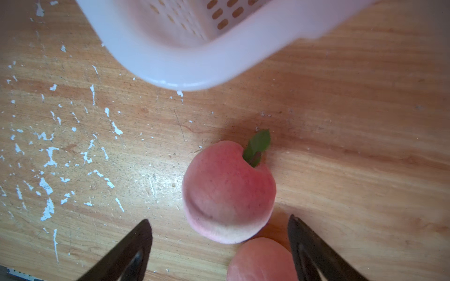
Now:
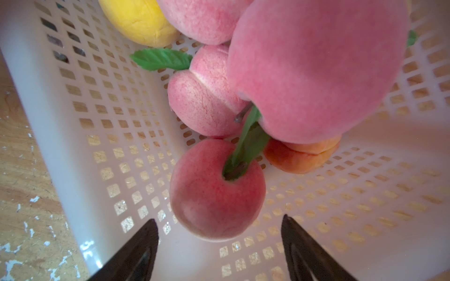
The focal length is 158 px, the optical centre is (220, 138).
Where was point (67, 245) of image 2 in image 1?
[90, 129]
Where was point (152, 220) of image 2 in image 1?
on the gripper
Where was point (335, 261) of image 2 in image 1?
on the gripper
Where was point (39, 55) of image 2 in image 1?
out of view
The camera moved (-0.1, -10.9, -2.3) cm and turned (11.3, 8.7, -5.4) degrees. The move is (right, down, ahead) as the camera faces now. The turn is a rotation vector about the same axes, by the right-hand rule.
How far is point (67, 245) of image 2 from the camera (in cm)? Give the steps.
In image 1: (90, 129)
Lens distortion: small, but non-square pixels can throw off triangulation
Depth ≈ 18.7 cm
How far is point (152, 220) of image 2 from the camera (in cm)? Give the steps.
In image 1: it moves with the camera, so can't triangulate
Depth ≈ 9.1 cm
